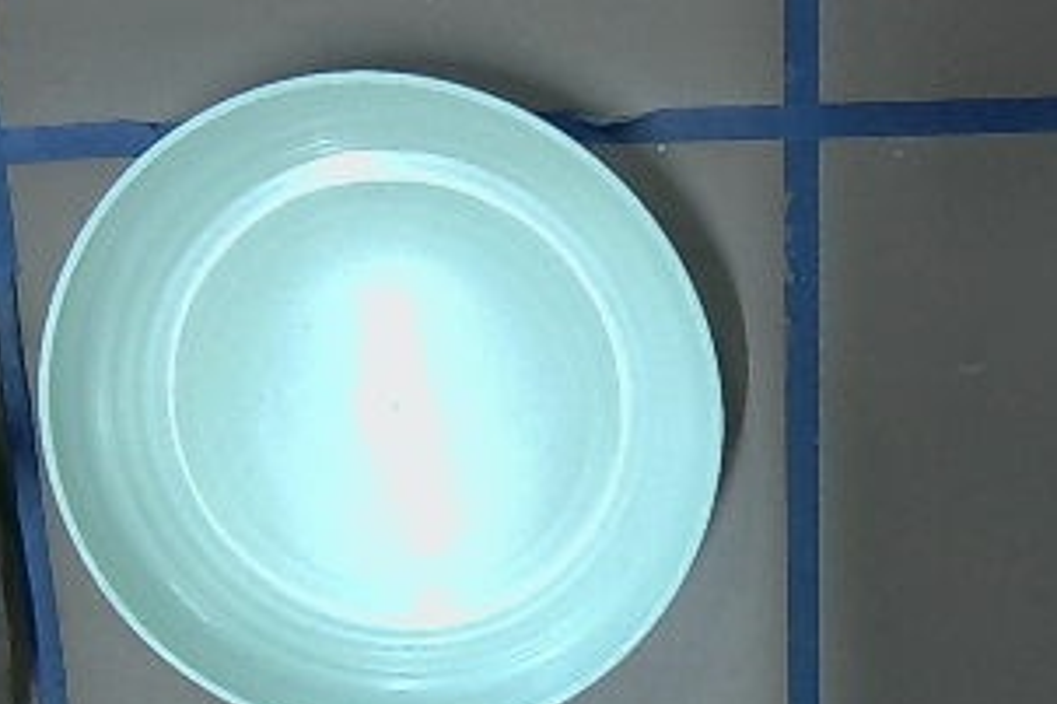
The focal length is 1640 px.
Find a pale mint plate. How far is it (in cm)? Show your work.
Position in the image: (383, 383)
Opposite edges: (40, 409), (719, 409)
Apparent size = 719 - 40 = 679 px
Physical size ~ 19.4 cm
Depth = focal length * physical size / apparent size = 1640 * 19.4 / 679 = 46.9 cm
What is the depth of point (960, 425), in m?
0.486
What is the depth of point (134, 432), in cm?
48.3
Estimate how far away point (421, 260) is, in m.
0.474
